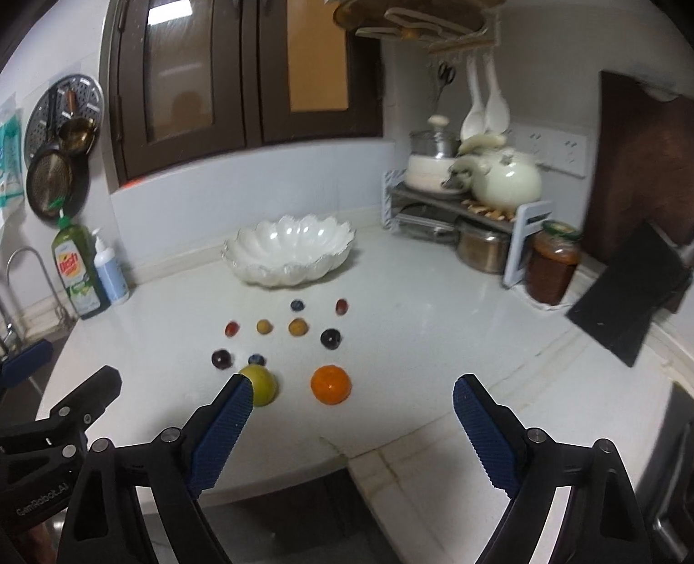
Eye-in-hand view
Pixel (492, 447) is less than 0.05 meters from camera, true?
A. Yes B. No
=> B
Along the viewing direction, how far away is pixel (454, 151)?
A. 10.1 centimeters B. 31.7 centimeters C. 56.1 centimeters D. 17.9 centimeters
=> C
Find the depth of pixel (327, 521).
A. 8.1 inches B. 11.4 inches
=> B
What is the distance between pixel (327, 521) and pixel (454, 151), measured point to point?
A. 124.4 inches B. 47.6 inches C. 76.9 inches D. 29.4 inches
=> D
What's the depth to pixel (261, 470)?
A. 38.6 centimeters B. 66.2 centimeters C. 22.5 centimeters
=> C
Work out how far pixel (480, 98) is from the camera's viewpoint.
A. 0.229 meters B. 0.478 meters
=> B
